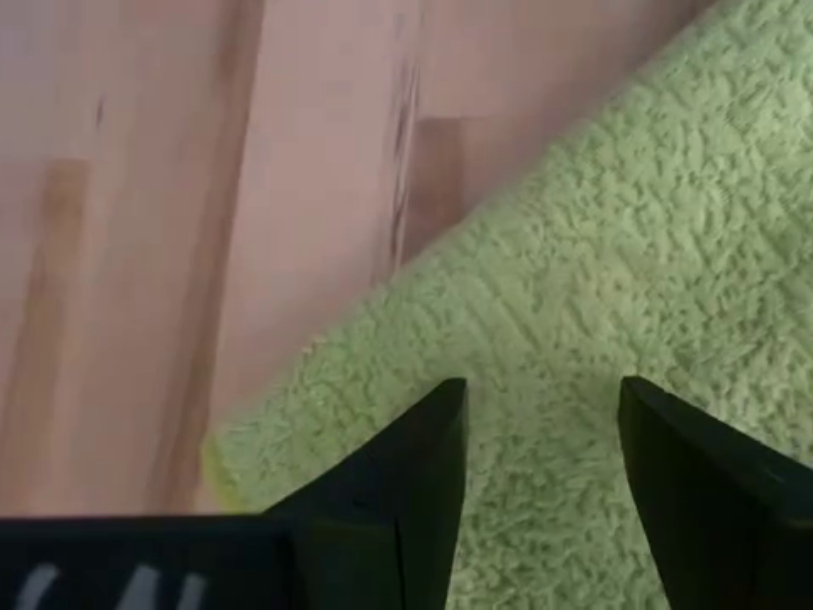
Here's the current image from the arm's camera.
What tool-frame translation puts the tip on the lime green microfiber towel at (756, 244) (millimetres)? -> Right by 41 mm, up by 30 mm, forward by 9 mm.
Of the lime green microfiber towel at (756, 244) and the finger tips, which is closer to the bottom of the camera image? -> The finger tips.
